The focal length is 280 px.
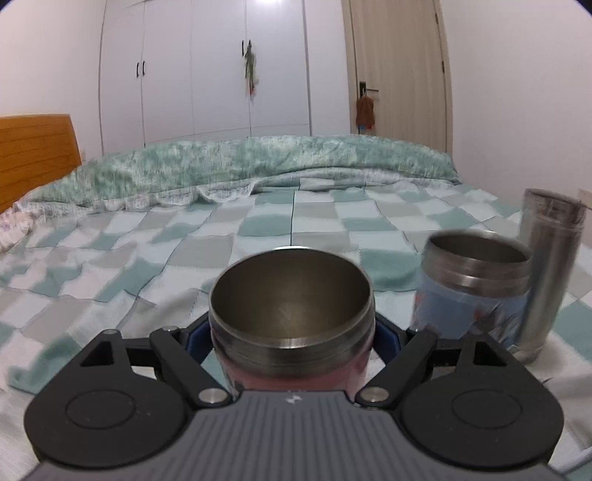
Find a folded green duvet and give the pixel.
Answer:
(259,163)

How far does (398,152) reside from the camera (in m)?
0.887

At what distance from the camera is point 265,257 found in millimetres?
146

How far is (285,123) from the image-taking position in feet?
6.128

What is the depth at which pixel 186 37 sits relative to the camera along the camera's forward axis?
1532 millimetres

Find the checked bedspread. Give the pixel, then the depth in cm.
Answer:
[185,259], 40.5 cm

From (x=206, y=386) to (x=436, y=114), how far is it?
2.455 m

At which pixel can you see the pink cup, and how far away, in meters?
(292,315), 0.150 meters

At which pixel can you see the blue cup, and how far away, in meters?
(474, 289), 0.125 meters

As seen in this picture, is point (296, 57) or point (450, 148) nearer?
point (296, 57)

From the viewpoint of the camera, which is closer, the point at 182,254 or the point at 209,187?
the point at 182,254

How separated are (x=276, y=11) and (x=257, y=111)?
0.857 meters

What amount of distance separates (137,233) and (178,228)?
0.351 ft

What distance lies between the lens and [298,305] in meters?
0.149

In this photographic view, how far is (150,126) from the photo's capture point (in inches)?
70.02

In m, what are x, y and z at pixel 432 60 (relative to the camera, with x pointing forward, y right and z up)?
(1.702, 1.132, 1.552)

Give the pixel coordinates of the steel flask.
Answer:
[548,270]

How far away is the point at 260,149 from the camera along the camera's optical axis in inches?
34.88

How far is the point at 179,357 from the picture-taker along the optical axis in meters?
0.076

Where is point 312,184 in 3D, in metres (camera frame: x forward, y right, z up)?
(0.780, 0.048, 0.179)

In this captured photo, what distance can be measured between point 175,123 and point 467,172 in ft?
7.651

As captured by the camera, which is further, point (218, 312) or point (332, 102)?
point (332, 102)
